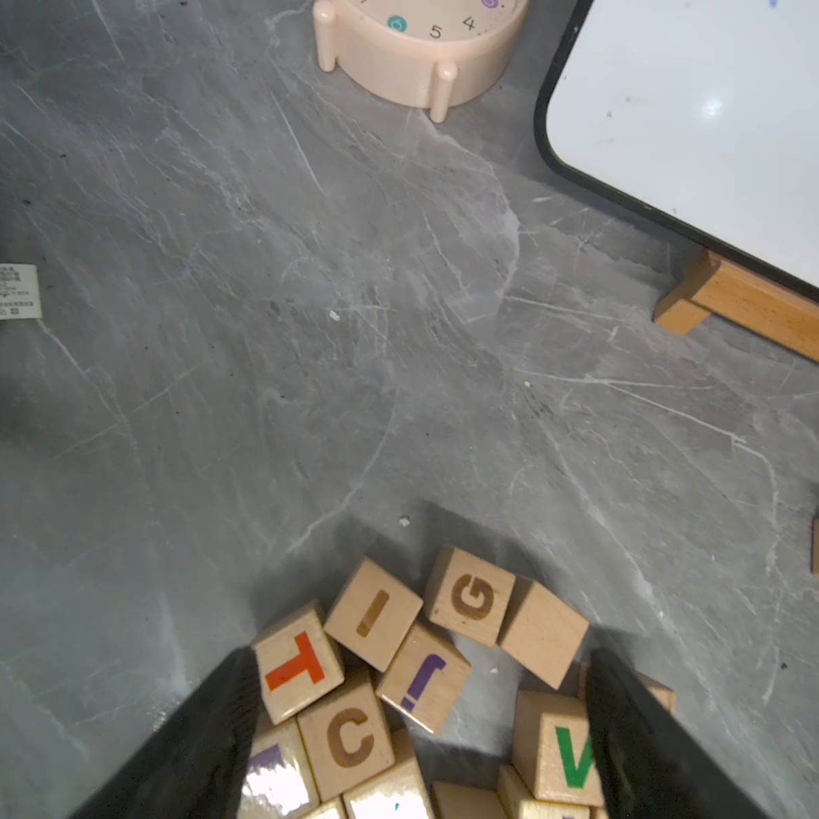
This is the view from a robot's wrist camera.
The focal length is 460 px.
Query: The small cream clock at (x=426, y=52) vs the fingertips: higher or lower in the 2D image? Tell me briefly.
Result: The small cream clock at (x=426, y=52) is higher in the 2D image.
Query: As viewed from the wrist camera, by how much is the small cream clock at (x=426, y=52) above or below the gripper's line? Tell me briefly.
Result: A correction of 13.7 cm up.
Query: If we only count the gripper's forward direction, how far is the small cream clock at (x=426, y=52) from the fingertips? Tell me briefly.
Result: I'd say 22.8 cm.
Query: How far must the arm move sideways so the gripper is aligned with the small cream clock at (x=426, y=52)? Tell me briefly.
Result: 0.2 cm left.
